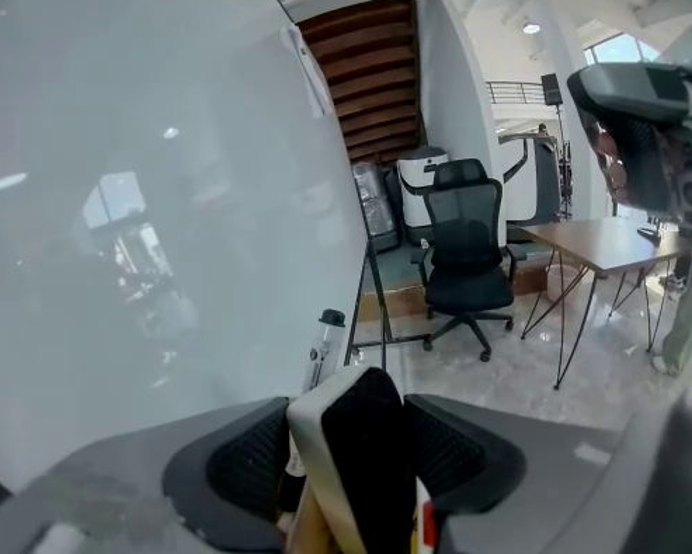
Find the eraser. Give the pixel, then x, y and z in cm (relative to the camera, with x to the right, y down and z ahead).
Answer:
(362,474), at (0.9, 9.7, 8.0)

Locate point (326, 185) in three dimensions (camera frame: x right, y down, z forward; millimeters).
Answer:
(-45, -216, 480)

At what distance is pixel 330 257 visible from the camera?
421 mm

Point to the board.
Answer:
[96, 206]

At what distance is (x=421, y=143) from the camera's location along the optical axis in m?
2.675

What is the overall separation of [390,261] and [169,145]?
7.597 feet

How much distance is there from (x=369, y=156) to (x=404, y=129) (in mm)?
638

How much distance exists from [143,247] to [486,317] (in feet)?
5.794

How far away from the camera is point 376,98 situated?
2.015m

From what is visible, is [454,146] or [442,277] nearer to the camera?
[442,277]

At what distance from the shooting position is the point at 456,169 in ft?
4.026

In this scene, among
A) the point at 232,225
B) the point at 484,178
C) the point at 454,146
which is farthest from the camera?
the point at 454,146

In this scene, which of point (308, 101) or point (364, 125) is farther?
point (364, 125)

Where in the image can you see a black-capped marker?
(327, 335)

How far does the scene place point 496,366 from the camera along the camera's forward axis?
1.207 m

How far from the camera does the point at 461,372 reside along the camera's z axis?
1266 mm

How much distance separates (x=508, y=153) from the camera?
53.59 inches

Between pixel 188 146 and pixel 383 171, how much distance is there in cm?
286.9

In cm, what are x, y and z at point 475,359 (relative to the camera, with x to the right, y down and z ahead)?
(91.6, 57.5, 130.6)

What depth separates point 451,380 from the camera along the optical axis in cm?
123.9
